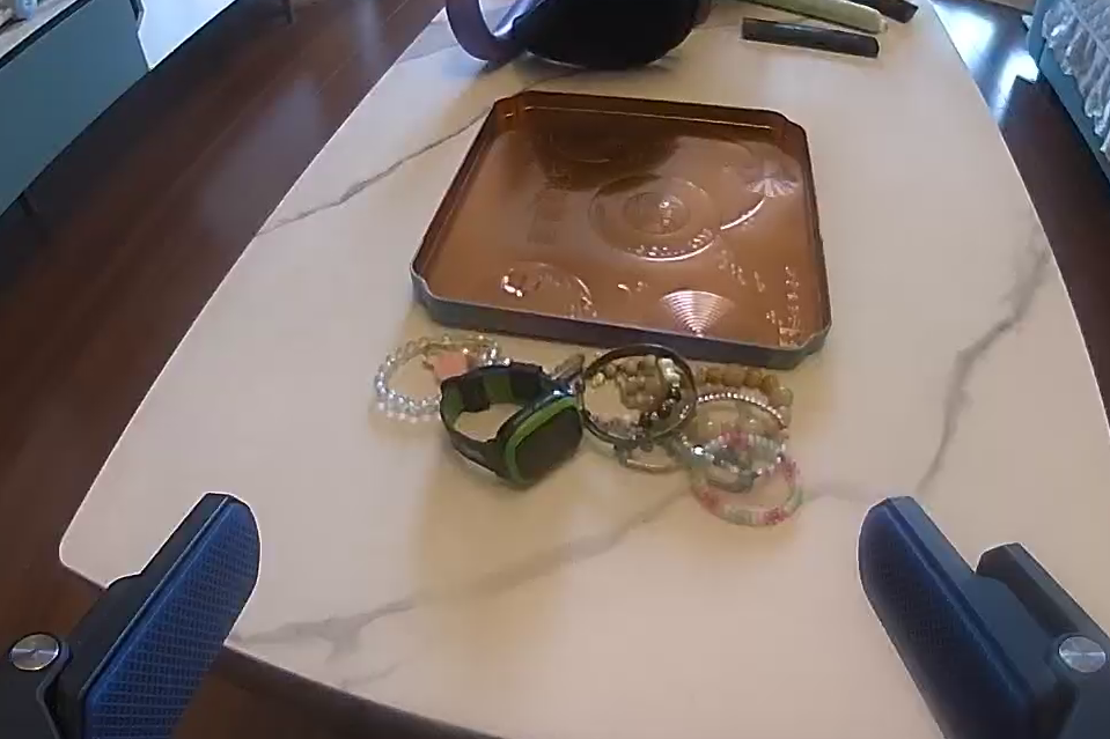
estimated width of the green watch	0.071 metres
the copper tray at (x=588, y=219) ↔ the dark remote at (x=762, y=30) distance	0.356 metres
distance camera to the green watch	0.326 metres
